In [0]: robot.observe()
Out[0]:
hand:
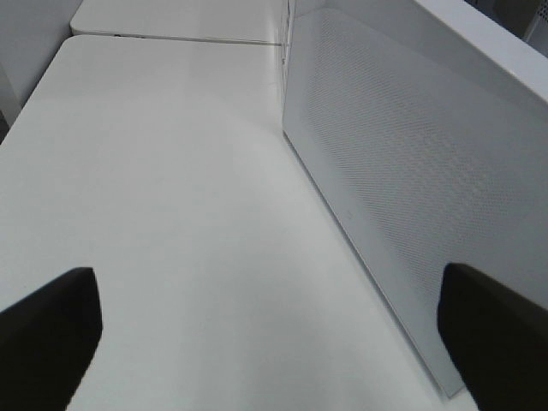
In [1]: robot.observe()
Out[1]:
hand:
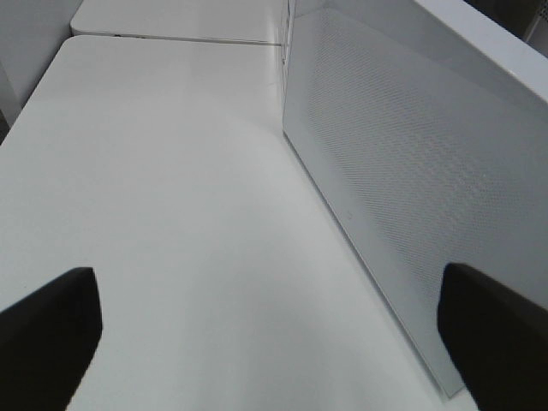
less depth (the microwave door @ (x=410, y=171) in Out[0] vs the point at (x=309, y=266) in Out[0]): The microwave door @ (x=410, y=171) in Out[0].
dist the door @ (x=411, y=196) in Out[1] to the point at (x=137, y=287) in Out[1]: 24.9 cm.
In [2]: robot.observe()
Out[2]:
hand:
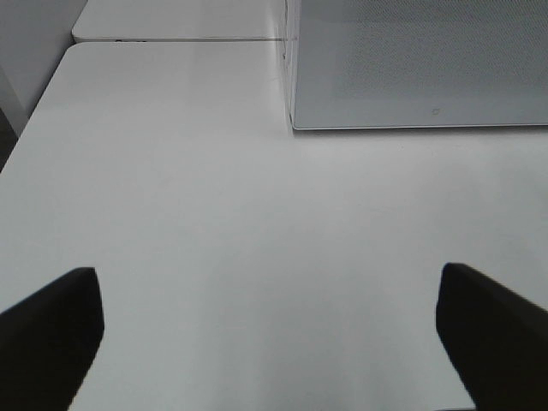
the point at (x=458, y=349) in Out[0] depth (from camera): 11.2 cm.
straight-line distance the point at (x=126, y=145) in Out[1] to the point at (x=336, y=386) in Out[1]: 35.3 cm.
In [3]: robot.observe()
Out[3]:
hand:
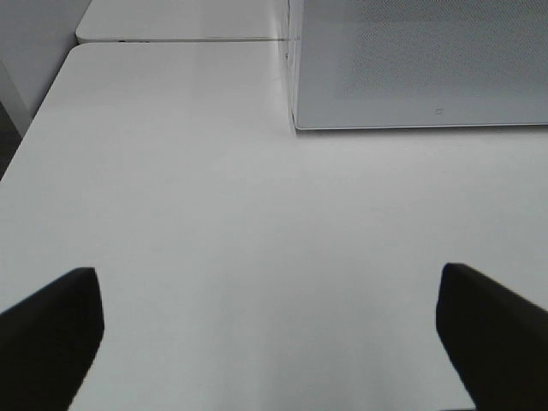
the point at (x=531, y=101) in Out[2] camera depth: 49.6 cm.
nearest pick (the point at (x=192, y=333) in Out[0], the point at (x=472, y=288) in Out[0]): The point at (x=472, y=288) in Out[0].
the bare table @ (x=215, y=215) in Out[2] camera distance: 44.6 cm.
